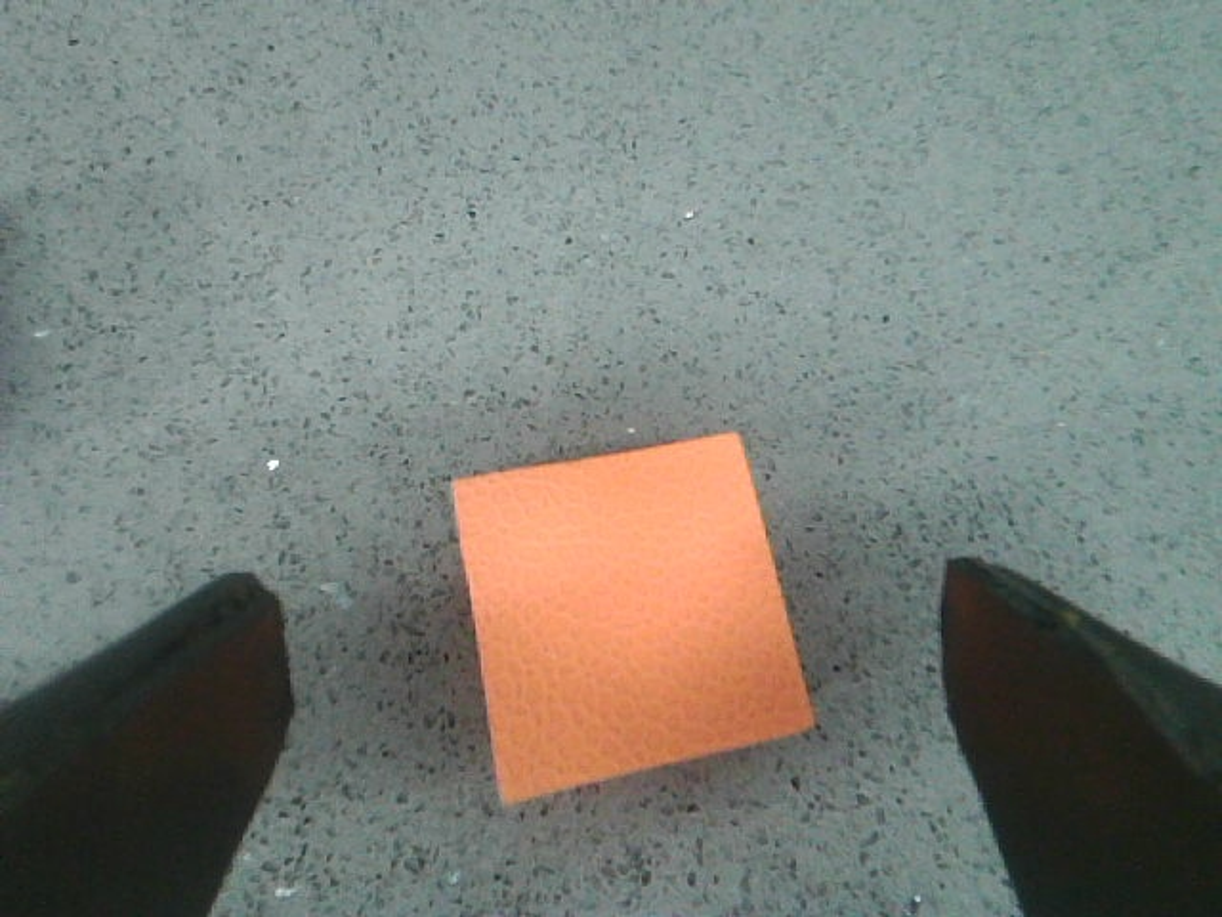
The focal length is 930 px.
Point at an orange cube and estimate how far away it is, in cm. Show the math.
Location: (634, 635)
Edges: (585, 458), (660, 764)
Apparent size = √((660 − 585)² + (764 − 458)²) = 315 px
Real size ≈ 5.9 cm
Distance = focal length × real size ÷ apparent size = 930 × 5.9 ÷ 315 = 17.4 cm
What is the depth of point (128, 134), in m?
0.28
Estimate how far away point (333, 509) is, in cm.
24.3
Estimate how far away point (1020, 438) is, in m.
0.27
